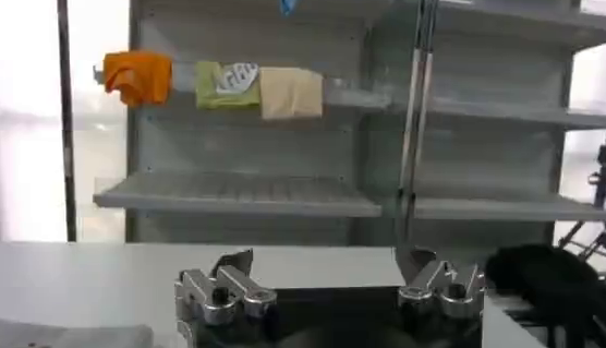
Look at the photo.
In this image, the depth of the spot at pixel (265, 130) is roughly 154cm.
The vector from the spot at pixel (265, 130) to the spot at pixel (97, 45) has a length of 85cm.
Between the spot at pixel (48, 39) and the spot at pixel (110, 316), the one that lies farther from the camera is the spot at pixel (48, 39).
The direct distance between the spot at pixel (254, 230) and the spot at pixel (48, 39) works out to 124cm.
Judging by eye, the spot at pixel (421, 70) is 108cm from the camera.
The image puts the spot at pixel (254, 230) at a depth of 158cm.
